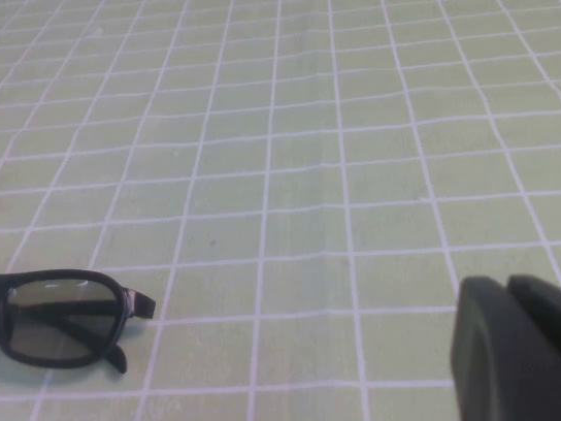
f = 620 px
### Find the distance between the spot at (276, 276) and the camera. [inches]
From the viewpoint of this photo, the spot at (276, 276) is 13.0 in away.

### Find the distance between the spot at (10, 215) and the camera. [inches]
From the viewpoint of this photo, the spot at (10, 215) is 15.8 in away.

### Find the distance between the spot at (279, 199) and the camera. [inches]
From the viewpoint of this photo, the spot at (279, 199) is 14.9 in away.

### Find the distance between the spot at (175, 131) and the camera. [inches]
From the viewpoint of this photo, the spot at (175, 131) is 17.9 in away.

